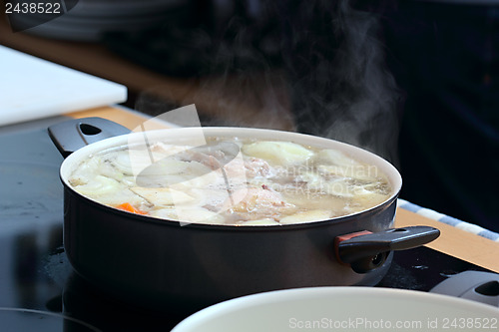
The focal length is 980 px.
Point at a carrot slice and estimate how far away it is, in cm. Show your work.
Pixel: (131, 208)
Edges: (118, 205), (147, 213)
Size in the image = sqrt((147 - 118)**2 + (213 - 205)**2) = 30 px
Real size ~ 2.5 cm
Distance from the camera = focal length * real size / size in the image = 980 * 2.5 / 30 = 81.7 cm
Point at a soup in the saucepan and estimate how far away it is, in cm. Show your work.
Pixel: (233, 182)
Edges: (68, 179), (391, 188)
Size in the image = sqrt((391 - 68)**2 + (188 - 179)**2) = 323 px
Real size ~ 29.8 cm
Distance from the camera = focal length * real size / size in the image = 980 * 29.8 / 323 = 90.4 cm
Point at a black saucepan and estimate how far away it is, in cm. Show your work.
Pixel: (220, 249)
Edges: (64, 222), (435, 237)
Size in the image = sqrt((435 - 64)**2 + (237 - 222)**2) = 371 px
Real size ~ 28.7 cm
Distance from the camera = focal length * real size / size in the image = 980 * 28.7 / 371 = 75.8 cm
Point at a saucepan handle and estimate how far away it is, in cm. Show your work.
Pixel: (379, 245)
Edges: (336, 255), (439, 231)
Size in the image = sqrt((439 - 336)**2 + (255 - 231)**2) = 106 px
Real size ~ 8.1 cm
Distance from the camera = focal length * real size / size in the image = 980 * 8.1 / 106 = 74.9 cm
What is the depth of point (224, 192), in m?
0.867
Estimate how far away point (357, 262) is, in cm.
77.6
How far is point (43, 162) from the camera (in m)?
1.150
